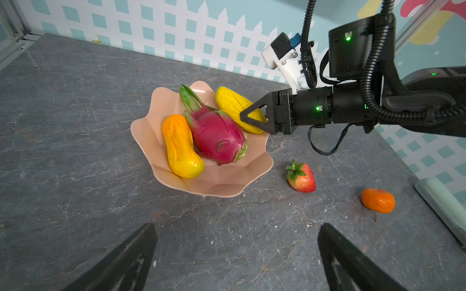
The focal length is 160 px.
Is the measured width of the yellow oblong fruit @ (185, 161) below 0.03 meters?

No.

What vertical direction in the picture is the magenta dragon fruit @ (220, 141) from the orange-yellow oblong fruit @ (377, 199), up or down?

up

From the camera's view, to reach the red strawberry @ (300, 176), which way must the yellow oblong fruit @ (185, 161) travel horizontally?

right

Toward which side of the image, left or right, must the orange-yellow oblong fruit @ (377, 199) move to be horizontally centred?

left

